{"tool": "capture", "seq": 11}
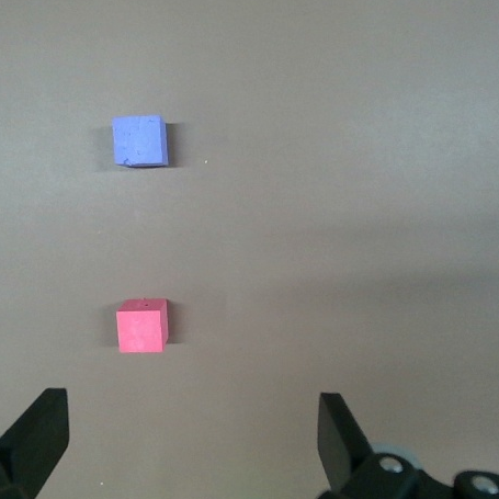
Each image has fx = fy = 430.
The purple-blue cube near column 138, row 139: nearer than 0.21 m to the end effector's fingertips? No.
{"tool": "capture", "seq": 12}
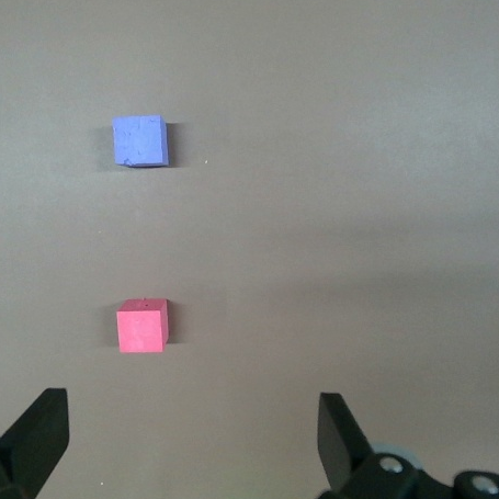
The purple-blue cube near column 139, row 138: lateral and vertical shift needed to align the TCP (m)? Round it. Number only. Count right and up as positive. -0.09, +0.18
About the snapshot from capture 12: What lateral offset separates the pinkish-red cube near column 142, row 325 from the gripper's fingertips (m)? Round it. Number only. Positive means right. -0.10
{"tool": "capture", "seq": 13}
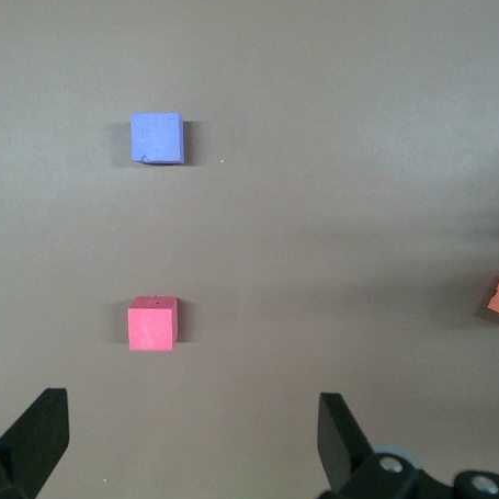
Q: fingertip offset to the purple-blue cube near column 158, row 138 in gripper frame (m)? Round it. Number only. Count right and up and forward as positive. -0.07, +0.18, +0.38
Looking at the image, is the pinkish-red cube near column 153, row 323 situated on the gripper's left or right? left
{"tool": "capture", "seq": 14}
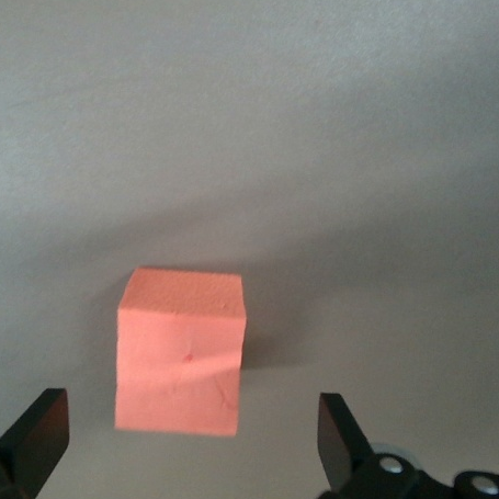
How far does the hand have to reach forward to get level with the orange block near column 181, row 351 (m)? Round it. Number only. 0.03
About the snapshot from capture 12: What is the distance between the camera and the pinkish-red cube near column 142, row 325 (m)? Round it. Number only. 0.57
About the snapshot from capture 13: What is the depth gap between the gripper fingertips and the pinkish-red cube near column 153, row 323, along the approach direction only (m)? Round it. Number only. 0.40
